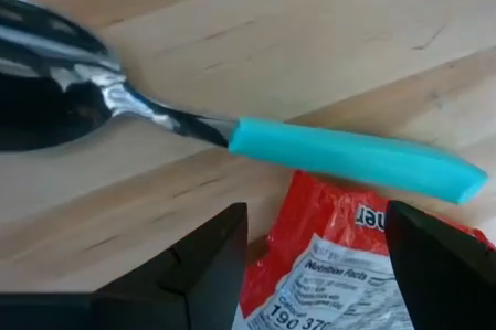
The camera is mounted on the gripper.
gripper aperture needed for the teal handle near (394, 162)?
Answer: 1.4 cm.
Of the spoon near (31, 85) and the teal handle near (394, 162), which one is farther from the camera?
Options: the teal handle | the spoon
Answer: the teal handle
